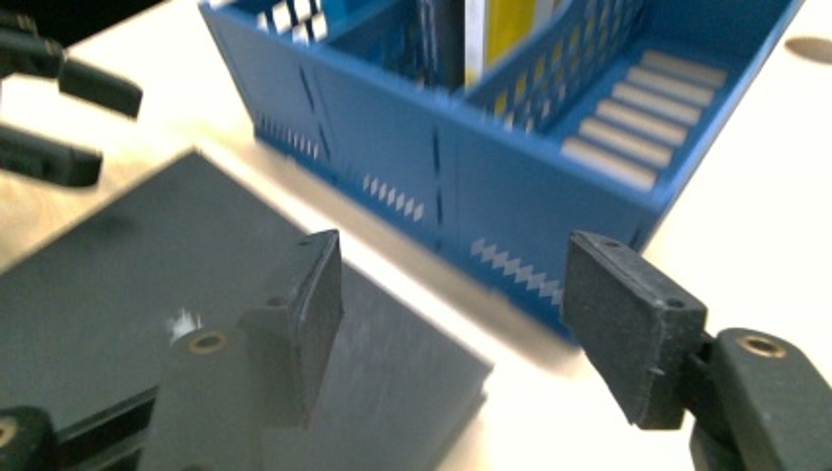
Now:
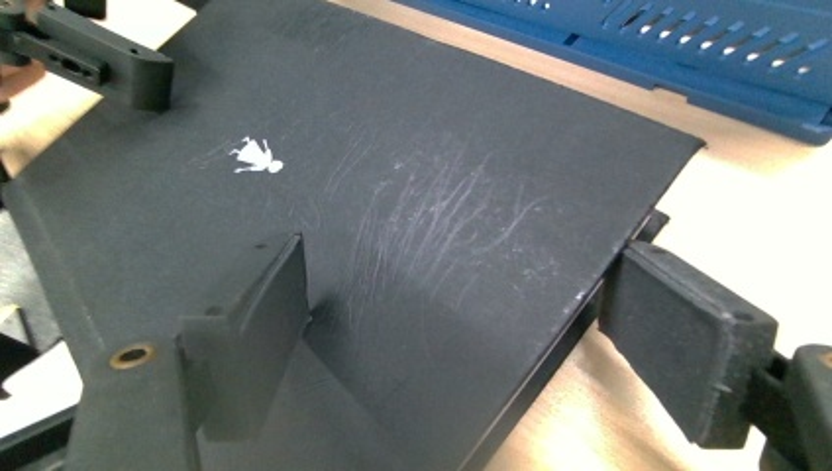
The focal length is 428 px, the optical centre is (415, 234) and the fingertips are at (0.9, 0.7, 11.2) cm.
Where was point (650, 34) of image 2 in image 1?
[485, 263]
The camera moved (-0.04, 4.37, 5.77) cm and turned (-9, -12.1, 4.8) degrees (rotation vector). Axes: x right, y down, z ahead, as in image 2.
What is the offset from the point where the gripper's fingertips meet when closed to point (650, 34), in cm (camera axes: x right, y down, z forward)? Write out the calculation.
Match in image 1: (485, 263)
Lens distortion: small
Corrected for the turn = (485, 263) rotated by (9, 12.1, -4.8) degrees = (583, 185)
Parallax in y = 185 - 34 = 151 px
Pixels from centre = 185 - 234 = -49 px
Depth = (focal length * move down - pixels from centre * move ahead) / parallax = (428 * 4.37 - (-49) * 5.77) / 151 = (1870.36 - (-282.73)) / 151 = 2153.09 / 151 = 14.3 cm
Right of the camera = (x - centre x) * depth / focal length = (650 - 415) * 14.3 / 428 = 7.9 cm
Down from the camera = (y - centre y) * depth / focal length = (34 - 234) * 14.3 / 428 = -6.7 cm
From the fingertips = (right, down, depth) - fingertips = (7.9, -6.7, 14.3) - (0.9, 0.7, 11.2) = (7.0, -7.4, 3.1) cm
Between the fingers? no
